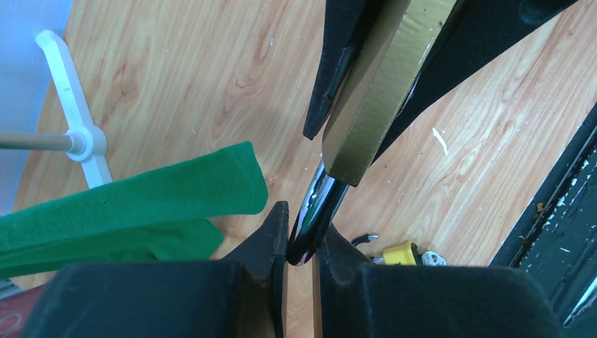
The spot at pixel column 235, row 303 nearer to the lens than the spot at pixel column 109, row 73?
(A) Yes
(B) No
(A) Yes
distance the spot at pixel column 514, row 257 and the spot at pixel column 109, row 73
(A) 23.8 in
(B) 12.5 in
(A) 23.8 in
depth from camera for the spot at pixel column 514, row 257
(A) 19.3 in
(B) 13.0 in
(B) 13.0 in
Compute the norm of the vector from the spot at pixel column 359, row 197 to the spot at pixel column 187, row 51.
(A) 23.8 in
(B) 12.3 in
(B) 12.3 in
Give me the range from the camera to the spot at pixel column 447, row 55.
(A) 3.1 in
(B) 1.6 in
(A) 3.1 in
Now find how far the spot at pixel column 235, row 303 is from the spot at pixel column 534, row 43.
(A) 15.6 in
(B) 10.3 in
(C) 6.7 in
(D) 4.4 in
(A) 15.6 in
